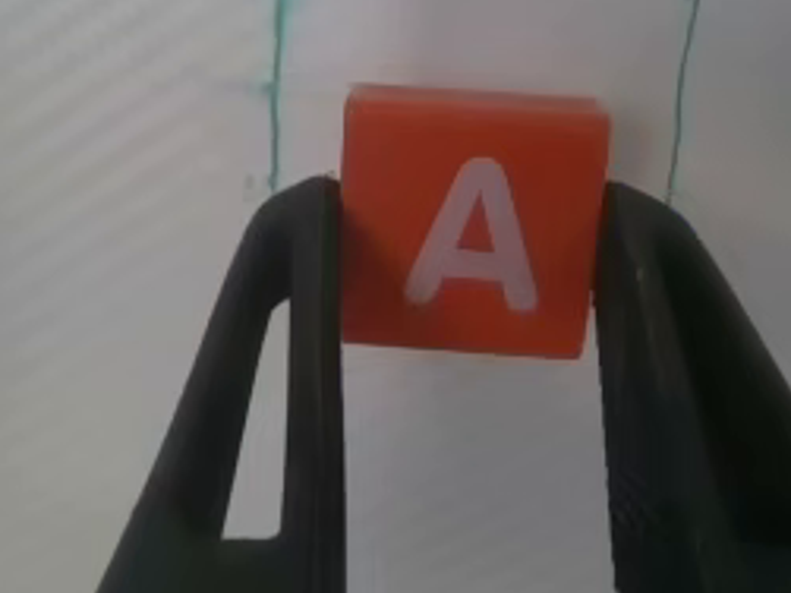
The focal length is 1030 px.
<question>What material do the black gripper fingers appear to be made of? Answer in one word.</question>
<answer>Plastic</answer>
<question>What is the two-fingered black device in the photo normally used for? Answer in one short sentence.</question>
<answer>It is used for grasping and holding objects.</answer>
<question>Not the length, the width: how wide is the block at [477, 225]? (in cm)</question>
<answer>About 2.8 centimetres</answer>
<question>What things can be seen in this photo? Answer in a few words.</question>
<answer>Lettered cube, black gripper fingers, white surface, green lines</answer>
